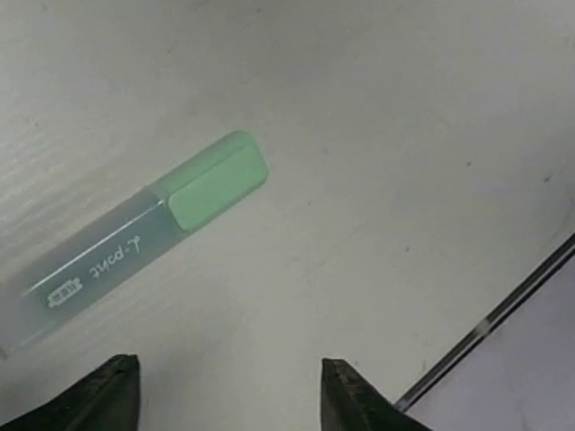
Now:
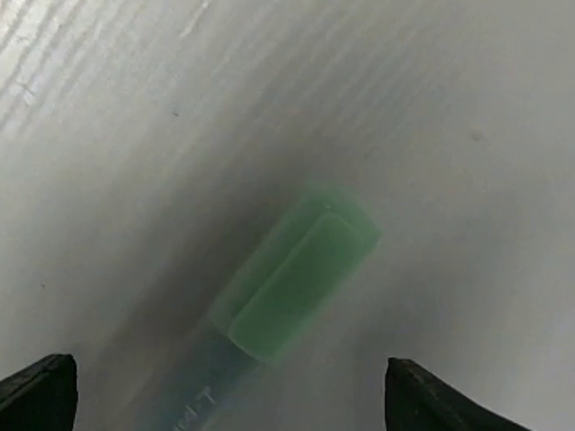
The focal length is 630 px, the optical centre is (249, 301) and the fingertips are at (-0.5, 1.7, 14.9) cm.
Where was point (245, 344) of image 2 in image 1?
[177, 214]
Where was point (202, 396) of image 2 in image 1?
[131, 242]
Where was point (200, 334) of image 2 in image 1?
[142, 196]
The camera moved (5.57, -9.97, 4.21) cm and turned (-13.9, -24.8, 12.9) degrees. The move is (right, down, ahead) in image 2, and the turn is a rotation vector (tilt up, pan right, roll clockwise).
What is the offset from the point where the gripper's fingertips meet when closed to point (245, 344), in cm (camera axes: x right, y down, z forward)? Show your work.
Same point in image 1: (177, 214)
Lens distortion: small
With the camera's turn undone = (177, 214) rotated by (13.9, 24.8, -12.9) degrees = (421, 29)
Disparity in y = 29 - 344 = -315 px
Pixels from centre = 29 - 301 = -272 px
Depth = (focal length · move down - pixels from centre · move ahead) / disparity = (630 · (-9.97) - (-272) · 4.21) / (-315) = (-6281.1 - (-1145.12)) / (-315) = -5135.98 / (-315) = 16.3 cm
Right of the camera = (x - centre x) · depth / focal length = (245 - 249) · 16.3 / 630 = -0.1 cm
Down from the camera = (y - centre y) · depth / focal length = (344 - 301) · 16.3 / 630 = 1.1 cm
Offset = (right, down, depth) - fingertips = (-0.1, 1.1, 16.3) - (-0.5, 1.7, 14.9) = (0.4, -0.6, 1.4) cm
Between the fingers? maybe
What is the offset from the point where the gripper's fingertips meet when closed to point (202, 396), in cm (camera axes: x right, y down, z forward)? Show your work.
Same point in image 1: (131, 242)
Lens distortion: small
With the camera's turn undone = (131, 242) rotated by (13.9, 24.8, -12.9) degrees = (379, 77)
Disparity in y = 77 - 396 = -319 px
Pixels from centre = 77 - 301 = -224 px
Depth = (focal length · move down - pixels from centre · move ahead) / disparity = (630 · (-9.97) - (-224) · 4.21) / (-319) = (-6281.1 - (-943.04)) / (-319) = -5338.06 / (-319) = 16.7 cm
Right of the camera = (x - centre x) · depth / focal length = (202 - 249) · 16.7 / 630 = -1.2 cm
Down from the camera = (y - centre y) · depth / focal length = (396 - 301) · 16.7 / 630 = 2.5 cm
Offset = (right, down, depth) - fingertips = (-1.2, 2.5, 16.7) - (-0.5, 1.7, 14.9) = (-0.7, 0.8, 1.8) cm
Between the fingers? no
